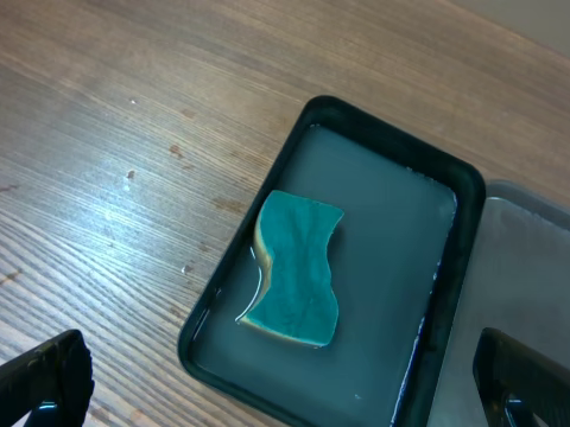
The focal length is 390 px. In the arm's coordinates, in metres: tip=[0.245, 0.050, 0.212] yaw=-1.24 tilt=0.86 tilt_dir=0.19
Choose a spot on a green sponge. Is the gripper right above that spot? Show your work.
Green sponge: at (291, 310)
Where the gripper would land: (234, 366)
Gap right in the image ≈ 0.039 m
Gap up in the image ≈ 0.040 m
Image right, in the arm's axes = (cos(yaw), sin(yaw)) = (cos(-1.24), sin(-1.24)) = (0.325, -0.946)
Image up, in the arm's axes = (-sin(yaw), cos(yaw)) = (0.946, 0.325)
Move = gap right × image right + gap up × image up = 0.039 × (0.325, -0.946) + 0.040 × (0.946, 0.325) = (0.051, -0.024) m
Goal = tip + move = (0.245, 0.050) + (0.051, -0.024) = (0.296, 0.026) m
Distance to move = √(0.051² + (-0.024)²) = 0.056 m
Lined up (within 0.02 m)? 0.056 ≥ 0.02, so no
